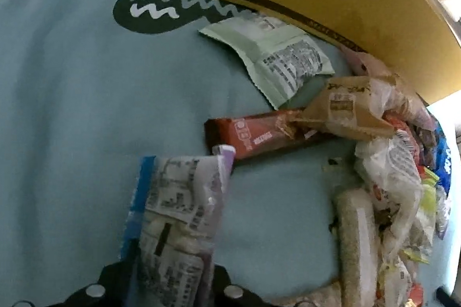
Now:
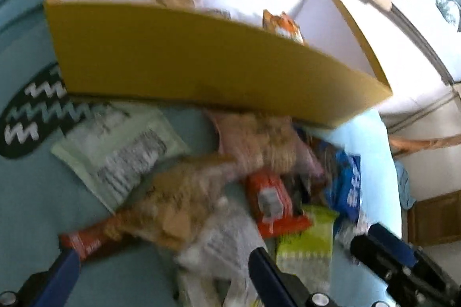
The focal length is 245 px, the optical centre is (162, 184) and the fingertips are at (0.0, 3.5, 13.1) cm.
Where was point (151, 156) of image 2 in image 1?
[314, 63]
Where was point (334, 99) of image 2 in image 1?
[437, 71]
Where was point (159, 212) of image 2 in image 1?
[358, 99]
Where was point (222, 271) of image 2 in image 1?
[398, 186]
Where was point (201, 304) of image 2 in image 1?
[365, 229]
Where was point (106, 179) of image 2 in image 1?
[276, 68]
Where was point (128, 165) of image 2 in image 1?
[298, 62]
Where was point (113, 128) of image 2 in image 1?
[275, 26]
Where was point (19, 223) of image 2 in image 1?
[143, 100]
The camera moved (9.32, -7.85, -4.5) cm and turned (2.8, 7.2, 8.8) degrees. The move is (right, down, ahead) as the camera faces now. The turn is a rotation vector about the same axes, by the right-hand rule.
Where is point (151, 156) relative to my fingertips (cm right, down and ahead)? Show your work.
Same point in image 1: (314, 63)
Lens distortion: too large to triangulate
Depth ≈ 21.0 cm
Right of the camera = (x − centre x) × depth / focal length = (151 − 162) × 21.0 / 245 = -0.9 cm
Down from the camera = (y − centre y) × depth / focal length = (156 − 184) × 21.0 / 245 = -2.4 cm
Offset = (right, down, depth) − fingertips = (-0.9, -2.4, 21.0) − (0.0, 3.5, 13.1) = (-0.9, -5.9, 7.9) cm
Between the fingers? no
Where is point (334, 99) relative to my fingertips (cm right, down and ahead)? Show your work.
Same point in image 1: (437, 71)
Lens distortion: too large to triangulate
Depth ≈ 19.4 cm
Right of the camera ≈ 17.7 cm
Down from the camera ≈ -8.7 cm
Offset = (right, down, depth) − fingertips = (17.7, -8.7, 19.4) − (0.0, 3.5, 13.1) = (17.7, -12.2, 6.3) cm
Between the fingers? no
